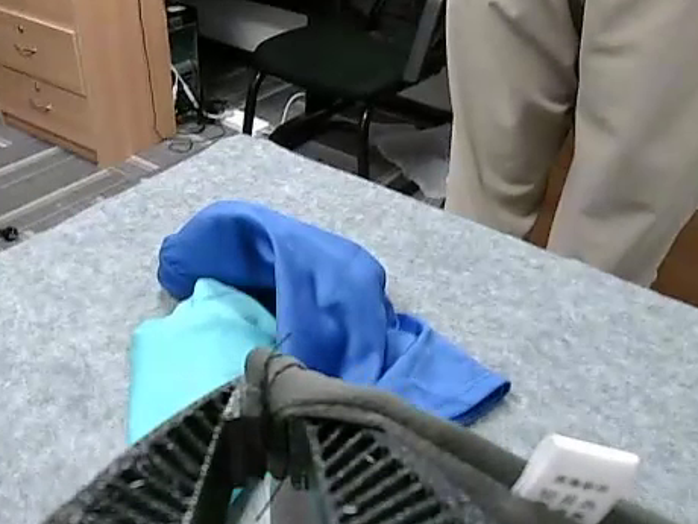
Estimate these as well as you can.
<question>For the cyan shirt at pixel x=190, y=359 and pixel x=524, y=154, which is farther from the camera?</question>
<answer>That would be pixel x=524, y=154.</answer>
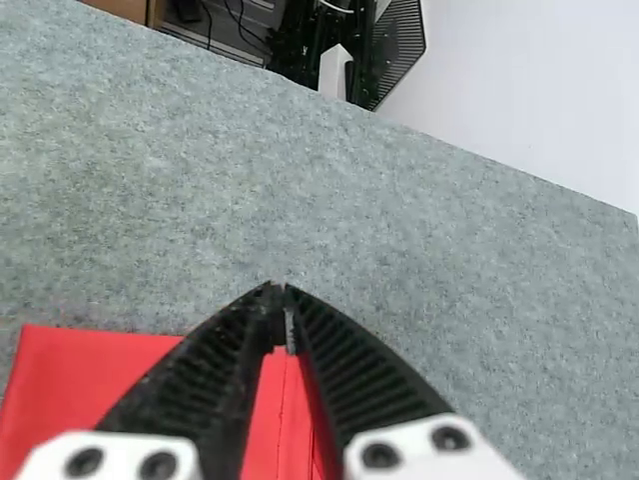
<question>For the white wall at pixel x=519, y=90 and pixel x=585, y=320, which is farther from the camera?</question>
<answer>That would be the white wall at pixel x=519, y=90.</answer>
